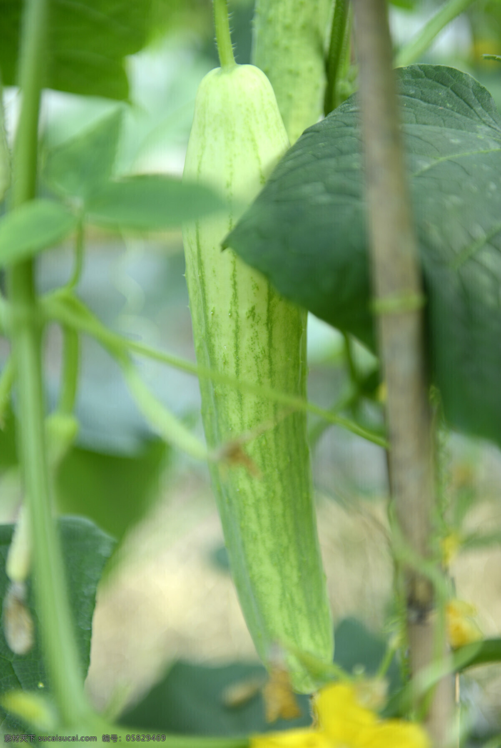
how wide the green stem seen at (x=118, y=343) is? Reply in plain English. Edge to edge, the green stem seen at (x=118, y=343) spans 0.4 centimetres.
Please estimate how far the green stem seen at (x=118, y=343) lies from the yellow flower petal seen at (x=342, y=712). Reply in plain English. The green stem seen at (x=118, y=343) and the yellow flower petal seen at (x=342, y=712) are 15.2 centimetres apart.
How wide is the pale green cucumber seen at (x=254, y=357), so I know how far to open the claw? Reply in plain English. For the pale green cucumber seen at (x=254, y=357), the width is 4.4 centimetres.
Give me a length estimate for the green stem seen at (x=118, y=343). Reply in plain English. The physical length of the green stem seen at (x=118, y=343) comes to roughly 13.7 centimetres.
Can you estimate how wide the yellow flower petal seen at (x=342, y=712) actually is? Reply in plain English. In reality, the yellow flower petal seen at (x=342, y=712) is 1.5 centimetres wide.
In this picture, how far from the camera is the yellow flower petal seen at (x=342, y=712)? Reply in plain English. From the look of it, the yellow flower petal seen at (x=342, y=712) is 34.4 centimetres from the camera.
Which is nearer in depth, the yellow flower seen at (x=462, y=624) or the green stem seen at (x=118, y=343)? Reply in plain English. Depth-wise, of the yellow flower seen at (x=462, y=624) and the green stem seen at (x=118, y=343), the nearer is the green stem.
